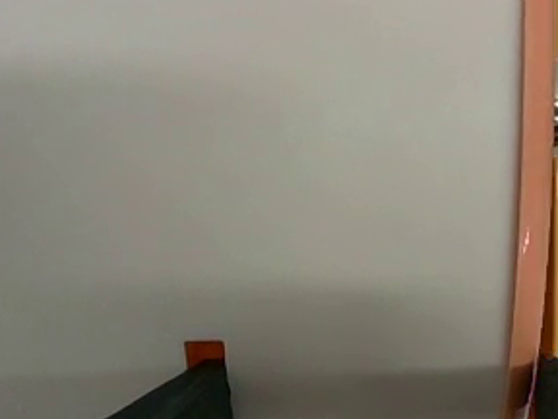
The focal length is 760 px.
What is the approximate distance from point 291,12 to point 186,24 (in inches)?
0.67

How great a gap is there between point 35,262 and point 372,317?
6.0cm

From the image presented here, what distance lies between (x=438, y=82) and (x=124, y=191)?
0.184 feet

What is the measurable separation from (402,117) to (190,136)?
0.035 m

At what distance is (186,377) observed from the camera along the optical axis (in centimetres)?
13.4

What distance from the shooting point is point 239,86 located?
13.1 centimetres

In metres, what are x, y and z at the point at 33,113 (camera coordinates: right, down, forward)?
(-0.040, -0.015, 0.136)

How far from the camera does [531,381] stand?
13.9 cm

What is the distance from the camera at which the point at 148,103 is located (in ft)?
0.436

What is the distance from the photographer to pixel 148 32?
0.433 feet

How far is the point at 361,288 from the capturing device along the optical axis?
13.5cm

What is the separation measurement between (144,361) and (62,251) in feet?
0.081

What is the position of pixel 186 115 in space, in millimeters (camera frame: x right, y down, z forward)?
(-15, -15, 132)

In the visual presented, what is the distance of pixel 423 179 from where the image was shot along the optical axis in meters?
0.128

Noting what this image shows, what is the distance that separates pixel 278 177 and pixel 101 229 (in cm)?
3.2

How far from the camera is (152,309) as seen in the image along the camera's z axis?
0.141 metres

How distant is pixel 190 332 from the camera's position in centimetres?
14.2

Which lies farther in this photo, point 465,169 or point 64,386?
point 64,386

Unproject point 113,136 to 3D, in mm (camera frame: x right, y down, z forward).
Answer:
(-27, -12, 134)

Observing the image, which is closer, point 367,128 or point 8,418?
point 367,128
